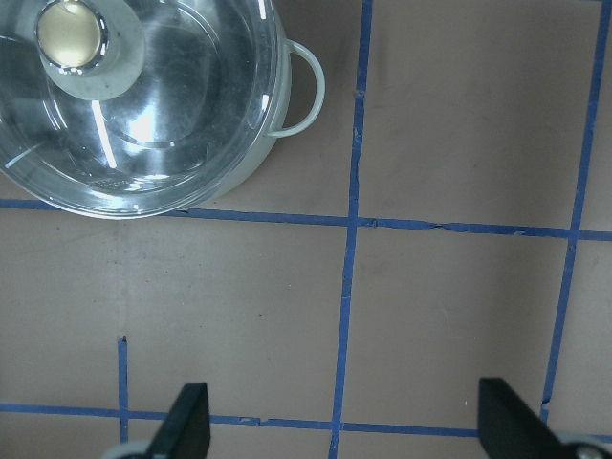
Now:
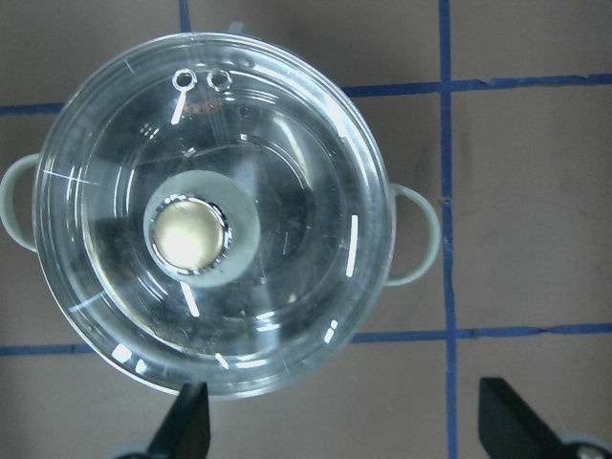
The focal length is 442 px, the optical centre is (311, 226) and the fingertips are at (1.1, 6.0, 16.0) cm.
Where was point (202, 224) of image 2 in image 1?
[83, 25]
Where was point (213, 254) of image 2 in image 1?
[91, 56]
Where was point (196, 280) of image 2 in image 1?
[81, 90]
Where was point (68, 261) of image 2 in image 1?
out of view
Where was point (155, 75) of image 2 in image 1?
out of view
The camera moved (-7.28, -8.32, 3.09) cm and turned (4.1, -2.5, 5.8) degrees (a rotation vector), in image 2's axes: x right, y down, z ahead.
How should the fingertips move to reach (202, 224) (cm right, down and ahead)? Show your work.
Same point in image 1: (83, 25)
Lens distortion: small
Corrected for the turn = (83, 25) rotated by (-4.1, 2.5, -5.8) degrees = (96, 87)
Shift in y = 87 - 224 = -137 px
Pixels from centre = 87 - 226 = -139 px
Depth = (focal length * move down - pixels from centre * move ahead) / shift = (442 * (-8.32) - (-139) * 3.09) / (-137) = (-3677.44 - (-429.51)) / (-137) = -3247.93 / (-137) = 23.7 cm
Right of the camera = (x - centre x) * depth / focal length = (202 - 311) * 23.7 / 442 = -5.8 cm
Down from the camera = (y - centre y) * depth / focal length = (224 - 226) * 23.7 / 442 = -0.1 cm
Offset = (right, down, depth) - fingertips = (-5.8, -0.1, 23.7) - (1.1, 6.0, 16.0) = (-6.9, -6.1, 7.7) cm
Would the fingertips close on that exact spot? no
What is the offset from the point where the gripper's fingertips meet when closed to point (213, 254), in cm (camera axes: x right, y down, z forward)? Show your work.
Same point in image 1: (91, 56)
Lens distortion: small
Corrected for the turn = (91, 56) rotated by (-4.1, 2.5, -5.8) degrees = (105, 115)
Shift in y = 115 - 254 = -139 px
Pixels from centre = 115 - 226 = -111 px
Depth = (focal length * move down - pixels from centre * move ahead) / shift = (442 * (-8.32) - (-111) * 3.09) / (-139) = (-3677.44 - (-342.99)) / (-139) = -3334.45 / (-139) = 24.0 cm
Right of the camera = (x - centre x) * depth / focal length = (213 - 311) * 24.0 / 442 = -5.3 cm
Down from the camera = (y - centre y) * depth / focal length = (254 - 226) * 24.0 / 442 = 1.5 cm
Offset = (right, down, depth) - fingertips = (-5.3, 1.5, 24.0) - (1.1, 6.0, 16.0) = (-6.4, -4.5, 8.0) cm
Would the fingertips close on that exact spot? no
